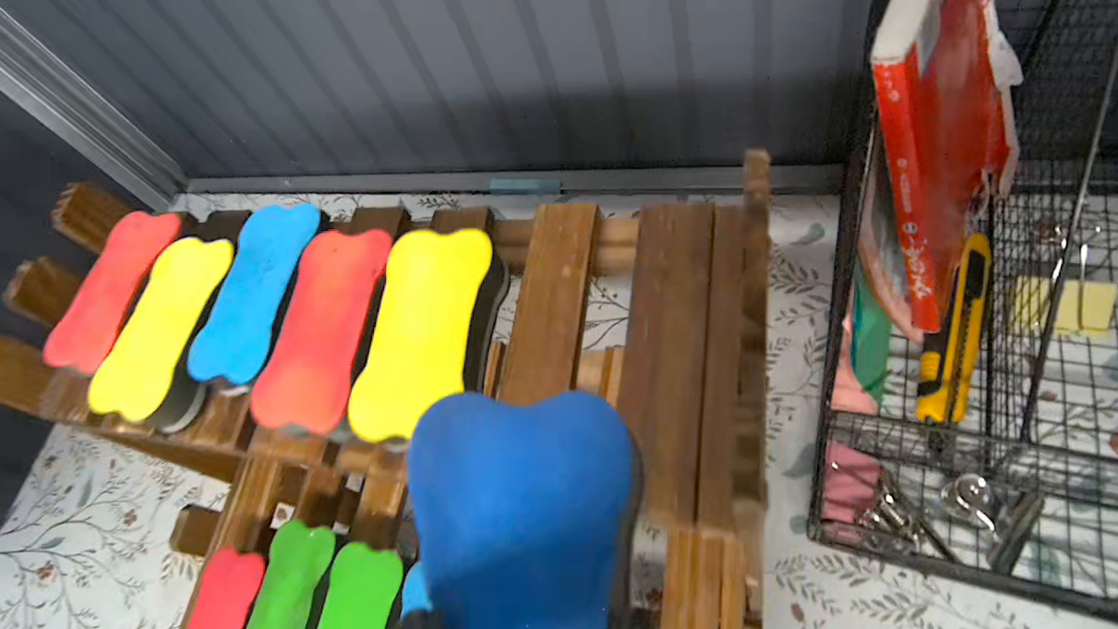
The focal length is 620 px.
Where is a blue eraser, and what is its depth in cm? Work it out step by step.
Position in the image: (229, 352)
Edge pixels: (217, 376), (291, 207)
Size in pixels = √((291 - 217)² + (376 - 207)²) = 184 px
Actual size ≈ 6.8 cm
Distance = focal length × actual size / size in pixels = 620 × 6.8 / 184 = 22.9 cm
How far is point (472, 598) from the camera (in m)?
0.09
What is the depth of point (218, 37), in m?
0.57
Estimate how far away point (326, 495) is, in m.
0.34
